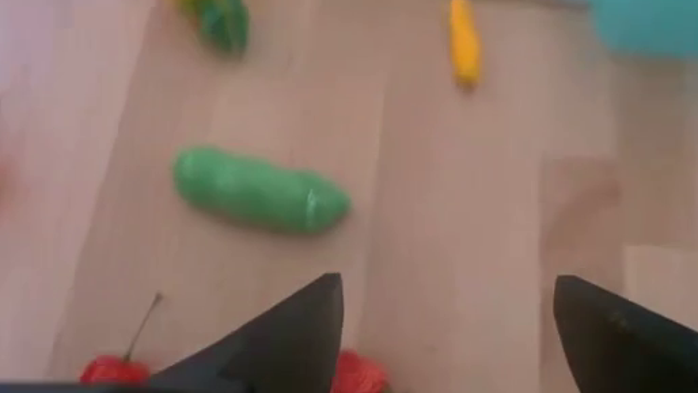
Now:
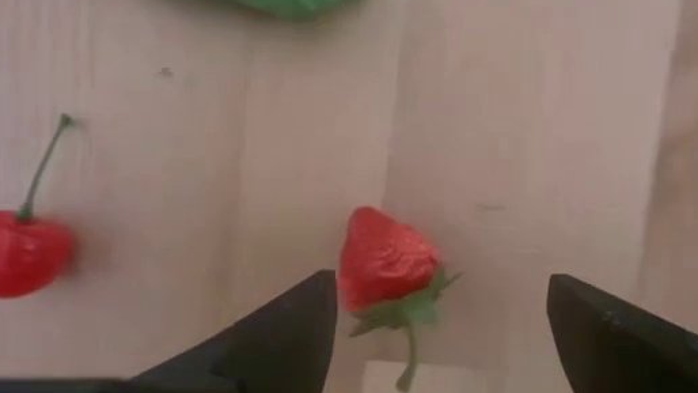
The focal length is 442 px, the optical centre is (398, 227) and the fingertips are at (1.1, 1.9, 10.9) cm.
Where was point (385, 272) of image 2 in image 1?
[356, 390]
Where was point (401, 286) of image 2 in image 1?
out of view
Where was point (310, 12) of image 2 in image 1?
[308, 230]
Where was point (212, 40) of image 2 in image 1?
[250, 248]
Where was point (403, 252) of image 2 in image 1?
[366, 377]
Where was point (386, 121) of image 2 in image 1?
[360, 293]
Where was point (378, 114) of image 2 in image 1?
[354, 289]
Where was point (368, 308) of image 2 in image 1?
out of view
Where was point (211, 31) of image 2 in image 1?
[250, 243]
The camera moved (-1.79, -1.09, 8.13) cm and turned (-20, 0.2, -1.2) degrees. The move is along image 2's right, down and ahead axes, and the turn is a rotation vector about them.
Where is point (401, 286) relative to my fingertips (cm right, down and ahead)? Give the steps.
Same point in image 1: out of view, so can't triangulate
Estimated depth ≈ 12.6 cm
Right of the camera = (x − centre x) × depth / focal length = (401 − 398) × 12.6 / 442 = 0.1 cm
Down from the camera = (y − centre y) × depth / focal length = (286 − 227) × 12.6 / 442 = 1.7 cm
From the fingertips = (right, down, depth) − fingertips = (0.1, 1.7, 12.6) − (1.1, 1.9, 10.9) = (-1.0, -0.2, 1.7) cm
Would closing now pinch that exact spot? no
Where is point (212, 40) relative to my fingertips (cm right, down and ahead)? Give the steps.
Same point in image 1: (250, 248)
Lens distortion: small
Corrected for the turn = (250, 248) rotated by (20, -0.2, 1.2) degrees = (242, 86)
Parallax in y = 86 − 40 = 46 px
Pixels from centre = 86 − 227 = -141 px
Depth = (focal length × move down − pixels from centre × move ahead) / parallax = (442 × (-1.09) − (-141) × 8.13) / 46 = (-481.78 − (-1146.33)) / 46 = 664.55 / 46 = 14.4 cm
Right of the camera = (x − centre x) × depth / focal length = (212 − 398) × 14.4 / 442 = -6.1 cm
Down from the camera = (y − centre y) × depth / focal length = (40 − 227) × 14.4 / 442 = -6.1 cm
From the fingertips = (right, down, depth) − fingertips = (-6.1, -6.1, 14.4) − (1.1, 1.9, 10.9) = (-7.2, -8.0, 3.5) cm
Would closing now pinch that exact spot? no
